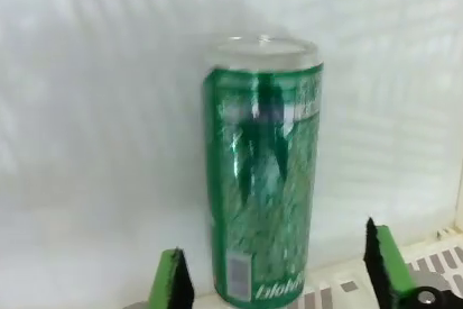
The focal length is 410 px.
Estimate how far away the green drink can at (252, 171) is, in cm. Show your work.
Real size: about 5.3 cm
Opposite edges: (207, 169), (314, 175)
Size in the image = sqrt((314 - 207)^2 + (175 - 169)^2) = 107 px
Depth = focal length * real size / size in the image = 410 * 5.3 / 107 = 20.3 cm
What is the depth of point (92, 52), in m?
0.18
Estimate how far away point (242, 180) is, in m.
0.19
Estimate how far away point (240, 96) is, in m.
0.17
